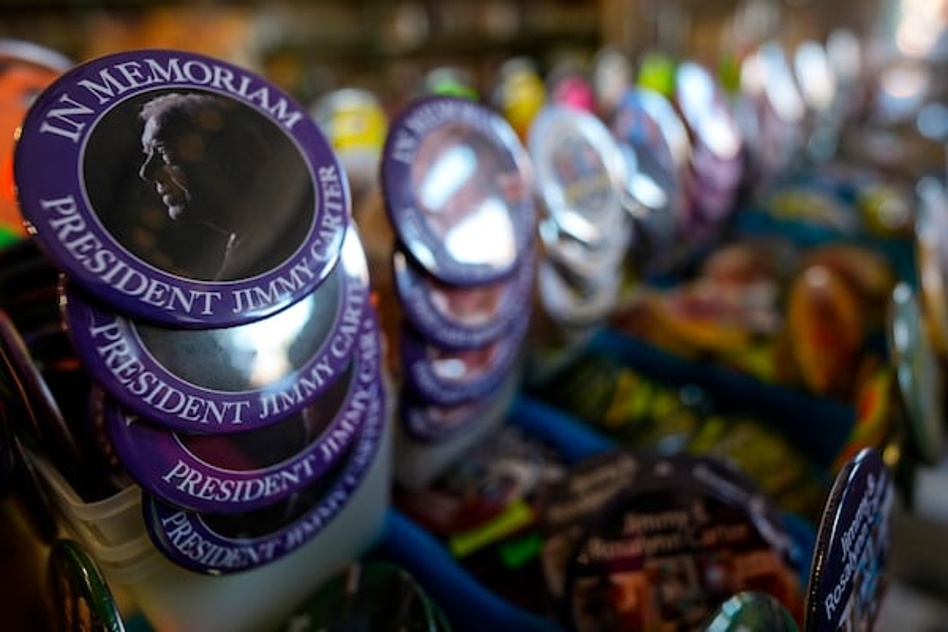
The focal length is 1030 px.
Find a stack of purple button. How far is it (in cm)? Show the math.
Location: (209, 297)
Opposite edges: (128, 56), (289, 549)
Apparent size = sqrt((289 - 128)^2 + (549 - 56)^2) = 519 px
Physical size: about 11.8 cm
Distance from the camera = focal length * physical size / apparent size = 1030 * 11.8 / 519 = 23.4 cm
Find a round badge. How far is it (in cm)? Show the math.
Location: (182, 190)
Opposite edges: (24, 133), (340, 244)
Apparent size = sqrt((340 - 24)^2 + (244 - 133)^2) = 335 px
Physical size: about 7.5 cm
Distance from the camera = focal length * physical size / apparent size = 1030 * 7.5 / 335 = 23.1 cm
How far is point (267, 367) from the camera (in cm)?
23.9
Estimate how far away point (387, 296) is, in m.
0.306
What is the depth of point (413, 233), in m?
0.296
